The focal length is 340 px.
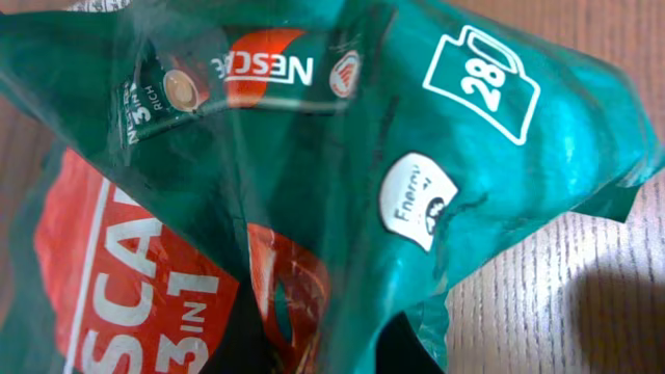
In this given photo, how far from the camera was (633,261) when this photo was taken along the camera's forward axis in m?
0.137

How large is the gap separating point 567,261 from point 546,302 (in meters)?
0.020

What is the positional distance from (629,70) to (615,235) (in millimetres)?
68

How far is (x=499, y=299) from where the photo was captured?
0.465ft

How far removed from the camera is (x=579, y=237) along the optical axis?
0.456ft

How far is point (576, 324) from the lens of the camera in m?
0.139

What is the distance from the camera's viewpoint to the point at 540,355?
14.0cm

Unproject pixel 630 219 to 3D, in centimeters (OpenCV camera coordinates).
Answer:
(12.4, 1.4, 13.7)

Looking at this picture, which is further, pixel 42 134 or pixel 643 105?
pixel 42 134

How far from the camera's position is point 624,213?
5.40 inches

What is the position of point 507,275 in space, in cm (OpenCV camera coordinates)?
(7.5, 3.8, 14.1)

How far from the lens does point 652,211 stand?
5.38 inches

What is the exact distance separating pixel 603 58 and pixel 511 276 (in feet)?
0.323

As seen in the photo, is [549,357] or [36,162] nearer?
[549,357]

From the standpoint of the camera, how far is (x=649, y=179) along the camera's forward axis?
0.136m

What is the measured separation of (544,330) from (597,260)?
0.120ft

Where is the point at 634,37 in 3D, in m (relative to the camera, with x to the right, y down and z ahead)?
(0.126, -0.061, 0.138)

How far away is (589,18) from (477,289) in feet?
0.404

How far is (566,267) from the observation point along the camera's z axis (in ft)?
0.457

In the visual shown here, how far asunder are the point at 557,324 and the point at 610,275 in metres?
0.030
